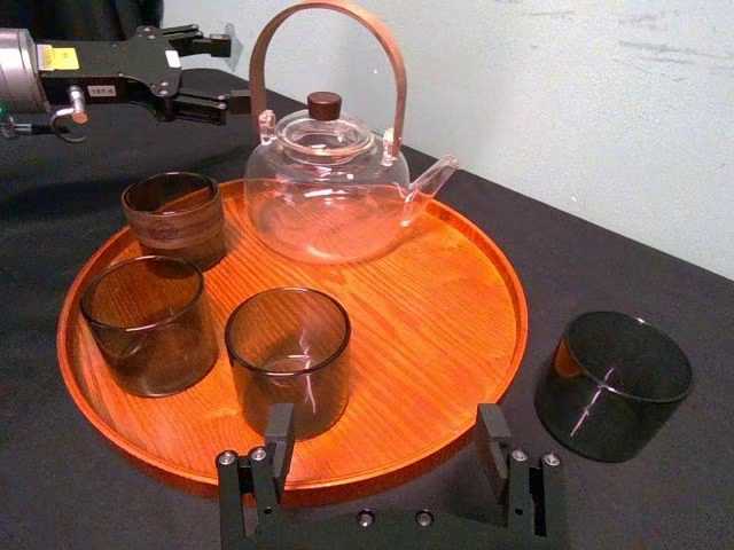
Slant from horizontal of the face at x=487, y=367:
1°
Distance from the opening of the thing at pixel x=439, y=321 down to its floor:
0.6 inches
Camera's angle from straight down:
52°
